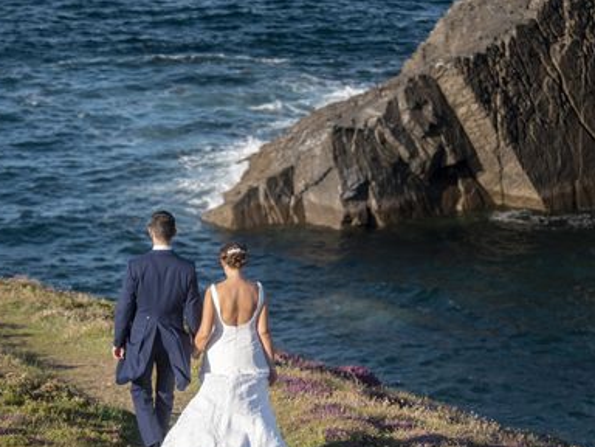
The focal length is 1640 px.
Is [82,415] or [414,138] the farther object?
[414,138]

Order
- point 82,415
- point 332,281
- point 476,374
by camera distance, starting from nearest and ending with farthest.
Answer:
point 82,415
point 476,374
point 332,281

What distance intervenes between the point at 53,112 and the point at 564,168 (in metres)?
27.1

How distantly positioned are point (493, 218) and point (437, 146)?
11.4 feet

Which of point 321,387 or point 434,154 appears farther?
point 434,154

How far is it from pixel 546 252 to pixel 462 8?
504 inches

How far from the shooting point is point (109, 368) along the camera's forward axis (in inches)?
1320

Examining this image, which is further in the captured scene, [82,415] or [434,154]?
[434,154]

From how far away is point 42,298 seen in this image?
1669 inches

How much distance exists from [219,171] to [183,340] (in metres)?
46.3

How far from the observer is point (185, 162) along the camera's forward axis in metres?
71.9

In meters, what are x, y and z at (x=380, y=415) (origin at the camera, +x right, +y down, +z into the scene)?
(1.49, 3.44, 29.39)

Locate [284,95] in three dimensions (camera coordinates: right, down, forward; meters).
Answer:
(-0.63, -6.17, 79.38)

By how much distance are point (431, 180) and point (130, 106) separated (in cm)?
2083

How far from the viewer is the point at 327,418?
1105 inches

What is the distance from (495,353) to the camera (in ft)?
166

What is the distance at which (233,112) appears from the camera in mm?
77794

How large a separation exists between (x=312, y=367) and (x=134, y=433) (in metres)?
10.8

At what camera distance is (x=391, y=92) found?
64.0 meters

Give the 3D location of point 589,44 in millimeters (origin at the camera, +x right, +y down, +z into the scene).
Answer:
(11390, -6987, 63679)

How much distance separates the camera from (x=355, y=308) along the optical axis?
2180 inches

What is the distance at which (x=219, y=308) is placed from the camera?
74.9 feet

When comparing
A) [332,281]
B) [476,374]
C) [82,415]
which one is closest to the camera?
[82,415]
